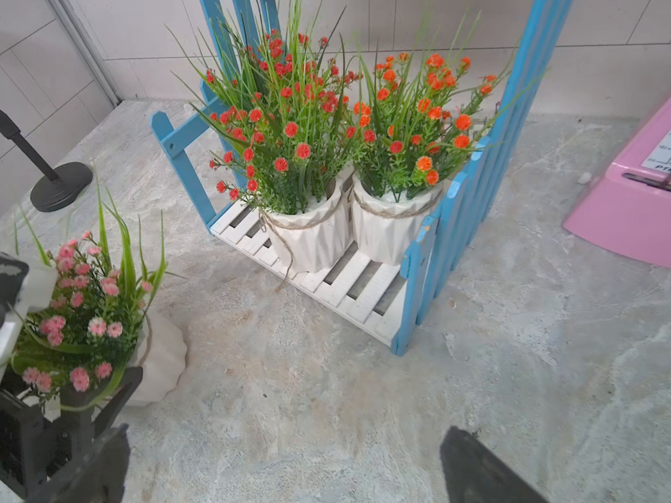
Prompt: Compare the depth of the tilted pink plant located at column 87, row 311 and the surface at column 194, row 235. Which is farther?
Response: The surface at column 194, row 235

